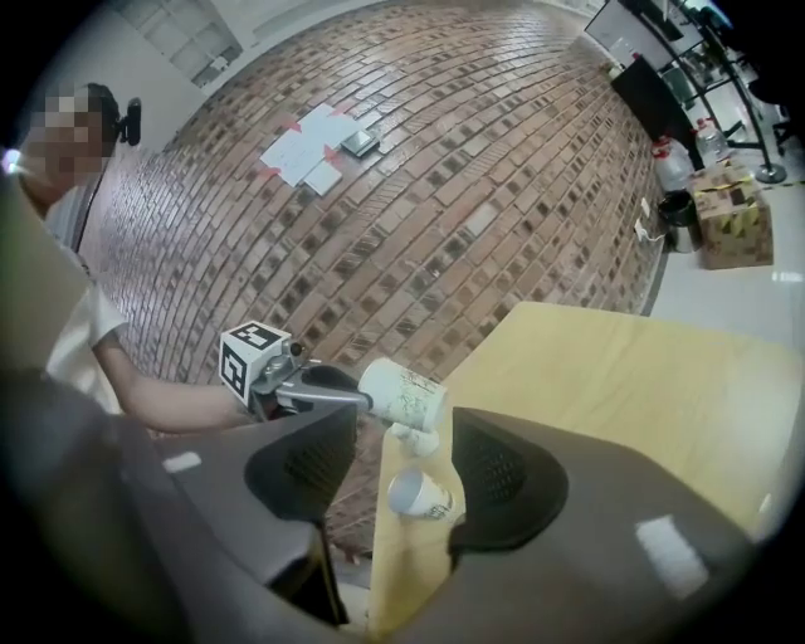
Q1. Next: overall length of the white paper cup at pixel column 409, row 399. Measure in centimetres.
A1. About 9.3 cm.

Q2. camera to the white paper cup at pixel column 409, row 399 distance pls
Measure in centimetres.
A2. About 19.3 cm.

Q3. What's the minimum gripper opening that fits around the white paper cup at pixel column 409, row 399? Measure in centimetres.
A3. About 5.9 cm.

